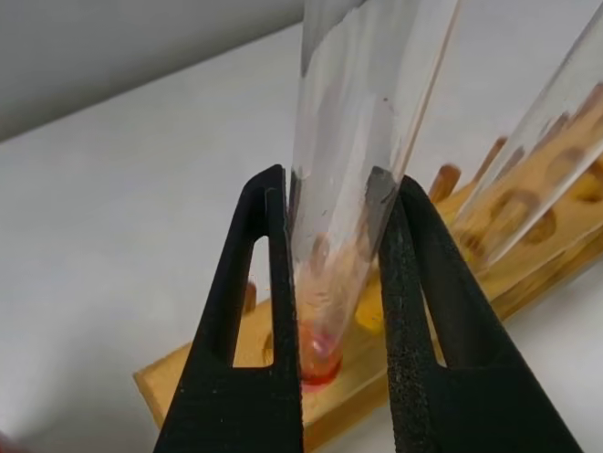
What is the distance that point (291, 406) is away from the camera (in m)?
0.078

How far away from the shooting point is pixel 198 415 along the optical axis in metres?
0.076

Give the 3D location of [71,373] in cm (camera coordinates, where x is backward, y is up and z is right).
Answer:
(-25.3, -6.4, -10.0)

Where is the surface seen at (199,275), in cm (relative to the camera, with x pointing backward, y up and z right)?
(-28.2, -2.3, -4.9)

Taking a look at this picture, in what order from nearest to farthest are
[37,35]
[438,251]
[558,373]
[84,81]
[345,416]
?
[438,251] → [345,416] → [558,373] → [37,35] → [84,81]

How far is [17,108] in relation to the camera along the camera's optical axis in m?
0.316

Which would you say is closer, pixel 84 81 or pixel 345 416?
pixel 345 416

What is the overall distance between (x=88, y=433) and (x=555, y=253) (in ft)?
0.630

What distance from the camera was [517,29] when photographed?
1.294ft

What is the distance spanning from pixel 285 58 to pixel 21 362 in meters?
0.229

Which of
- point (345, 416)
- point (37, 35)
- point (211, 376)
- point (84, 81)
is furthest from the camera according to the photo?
point (84, 81)

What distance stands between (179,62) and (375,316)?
25.0 cm

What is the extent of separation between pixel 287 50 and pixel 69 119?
0.140 m

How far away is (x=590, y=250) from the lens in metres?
0.288

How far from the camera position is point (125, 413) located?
246mm

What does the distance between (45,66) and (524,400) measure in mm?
304

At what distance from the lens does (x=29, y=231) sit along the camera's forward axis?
28.9 cm

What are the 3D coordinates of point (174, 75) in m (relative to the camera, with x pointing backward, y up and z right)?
(-0.353, 0.092, -0.077)

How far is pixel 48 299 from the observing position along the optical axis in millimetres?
271

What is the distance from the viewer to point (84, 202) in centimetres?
30.1

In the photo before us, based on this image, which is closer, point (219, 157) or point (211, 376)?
point (211, 376)

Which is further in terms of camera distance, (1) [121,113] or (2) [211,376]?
(1) [121,113]

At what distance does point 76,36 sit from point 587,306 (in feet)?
0.958
